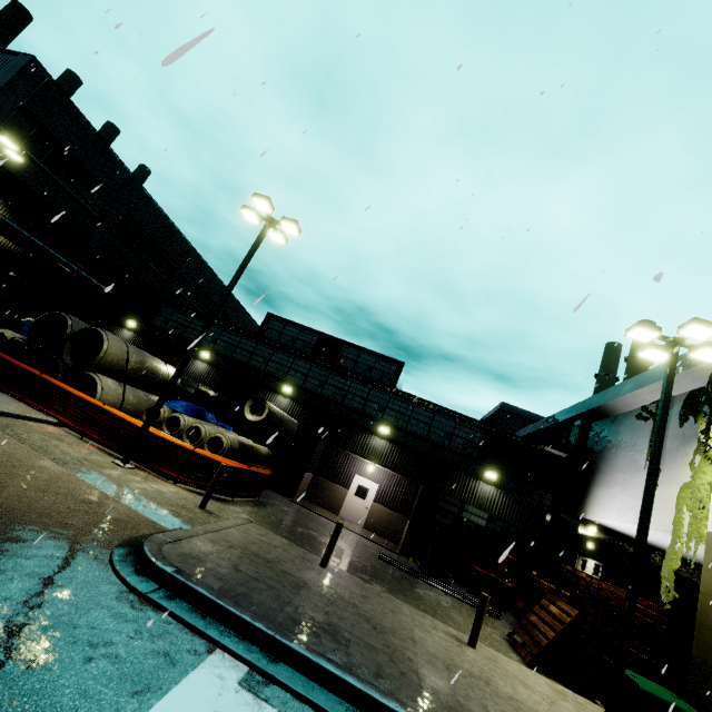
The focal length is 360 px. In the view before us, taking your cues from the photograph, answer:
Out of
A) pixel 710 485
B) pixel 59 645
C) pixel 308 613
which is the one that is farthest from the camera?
pixel 710 485

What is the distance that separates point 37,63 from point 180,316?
48.7ft

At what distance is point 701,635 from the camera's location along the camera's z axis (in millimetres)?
8617

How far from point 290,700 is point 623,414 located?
1794 centimetres

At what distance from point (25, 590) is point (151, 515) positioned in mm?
4232

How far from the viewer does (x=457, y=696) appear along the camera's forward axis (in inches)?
233

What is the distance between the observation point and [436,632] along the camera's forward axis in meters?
8.52

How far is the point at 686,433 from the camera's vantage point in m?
12.2

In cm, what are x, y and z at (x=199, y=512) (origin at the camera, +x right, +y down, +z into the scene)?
(-436, 436, 994)

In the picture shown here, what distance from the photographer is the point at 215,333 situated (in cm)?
2316

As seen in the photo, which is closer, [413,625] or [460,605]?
[413,625]

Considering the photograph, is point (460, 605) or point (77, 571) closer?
point (77, 571)

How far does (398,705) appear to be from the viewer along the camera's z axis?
4898 mm

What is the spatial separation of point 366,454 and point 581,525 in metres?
12.8

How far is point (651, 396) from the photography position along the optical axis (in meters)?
14.3

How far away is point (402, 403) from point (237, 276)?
11.6 m

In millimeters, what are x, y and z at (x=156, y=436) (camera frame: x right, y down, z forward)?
(-6687, 2701, 11922)

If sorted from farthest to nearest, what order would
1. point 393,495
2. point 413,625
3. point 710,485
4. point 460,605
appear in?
point 393,495 > point 460,605 > point 710,485 > point 413,625

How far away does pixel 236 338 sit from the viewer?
22859 millimetres

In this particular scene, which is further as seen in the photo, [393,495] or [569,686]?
[393,495]

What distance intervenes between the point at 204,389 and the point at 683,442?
22737 mm

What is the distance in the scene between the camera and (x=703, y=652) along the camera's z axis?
8422 mm

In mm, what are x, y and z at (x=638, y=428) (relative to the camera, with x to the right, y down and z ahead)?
(11901, 3075, 15023)
